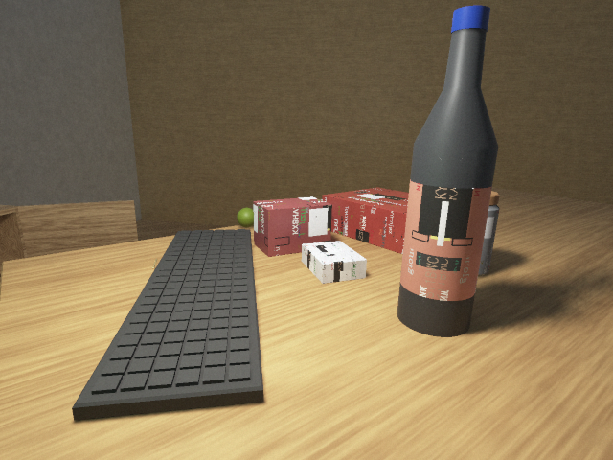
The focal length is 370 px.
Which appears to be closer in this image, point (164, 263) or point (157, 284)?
point (157, 284)

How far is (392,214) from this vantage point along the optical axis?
0.613m

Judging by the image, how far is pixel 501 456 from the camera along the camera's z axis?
23.7 cm

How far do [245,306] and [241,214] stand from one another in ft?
1.183

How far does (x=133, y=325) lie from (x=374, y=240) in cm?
42.0

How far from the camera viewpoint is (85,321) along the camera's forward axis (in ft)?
1.261

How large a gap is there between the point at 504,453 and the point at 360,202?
1.545 ft

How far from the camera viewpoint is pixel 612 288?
1.624ft

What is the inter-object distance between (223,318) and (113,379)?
0.362 ft

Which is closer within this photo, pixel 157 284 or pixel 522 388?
pixel 522 388

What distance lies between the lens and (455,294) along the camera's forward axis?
1.176ft

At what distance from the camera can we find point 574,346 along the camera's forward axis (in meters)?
0.360

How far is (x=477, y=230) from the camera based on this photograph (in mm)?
346

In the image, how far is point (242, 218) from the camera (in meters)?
0.725

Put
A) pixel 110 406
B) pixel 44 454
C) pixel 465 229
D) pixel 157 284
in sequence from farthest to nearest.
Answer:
pixel 157 284 → pixel 465 229 → pixel 110 406 → pixel 44 454

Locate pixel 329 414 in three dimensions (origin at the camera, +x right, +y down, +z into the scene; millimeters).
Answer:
(16, 133, 268)

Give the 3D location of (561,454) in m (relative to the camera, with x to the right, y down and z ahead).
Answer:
(0.165, 0.145, 0.239)
